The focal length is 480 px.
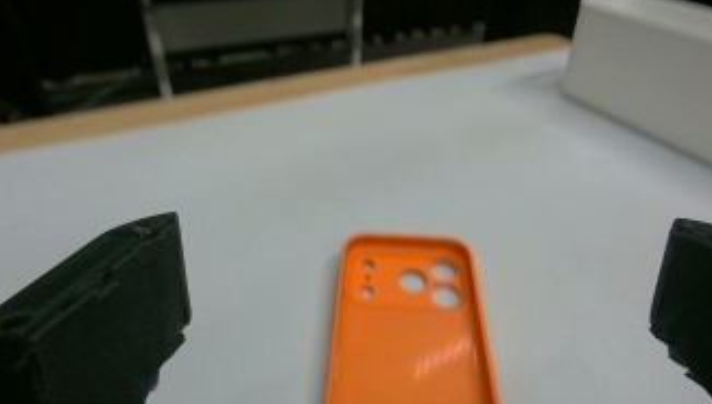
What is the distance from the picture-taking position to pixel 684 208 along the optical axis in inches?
13.28

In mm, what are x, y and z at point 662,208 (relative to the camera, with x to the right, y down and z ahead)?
(225, 5, 336)

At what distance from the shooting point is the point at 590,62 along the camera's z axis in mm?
452

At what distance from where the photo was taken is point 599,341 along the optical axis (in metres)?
0.237

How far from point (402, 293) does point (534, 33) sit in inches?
55.57

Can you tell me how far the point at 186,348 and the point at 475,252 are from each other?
0.171 metres

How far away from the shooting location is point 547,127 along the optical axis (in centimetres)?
43.3

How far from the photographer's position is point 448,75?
532 mm

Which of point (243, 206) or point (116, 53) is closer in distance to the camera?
point (243, 206)

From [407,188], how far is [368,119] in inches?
4.51

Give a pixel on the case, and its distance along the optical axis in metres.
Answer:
(416, 381), 0.215 metres

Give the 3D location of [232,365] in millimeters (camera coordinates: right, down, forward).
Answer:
(-57, 77, 221)

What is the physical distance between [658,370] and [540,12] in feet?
4.591

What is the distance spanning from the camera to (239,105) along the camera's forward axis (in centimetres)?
48.3

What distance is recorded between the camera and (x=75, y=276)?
0.222 feet

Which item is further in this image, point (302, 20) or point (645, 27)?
point (302, 20)

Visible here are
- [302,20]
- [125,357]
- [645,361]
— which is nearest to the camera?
[125,357]

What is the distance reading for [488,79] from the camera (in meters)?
0.523
